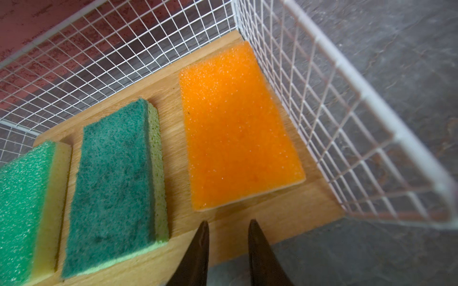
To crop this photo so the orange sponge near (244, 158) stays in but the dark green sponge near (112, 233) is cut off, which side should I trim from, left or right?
left

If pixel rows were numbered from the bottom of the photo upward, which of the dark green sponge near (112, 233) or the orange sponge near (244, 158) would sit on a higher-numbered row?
the orange sponge

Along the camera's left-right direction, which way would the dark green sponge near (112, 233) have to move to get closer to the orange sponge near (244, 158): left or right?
right

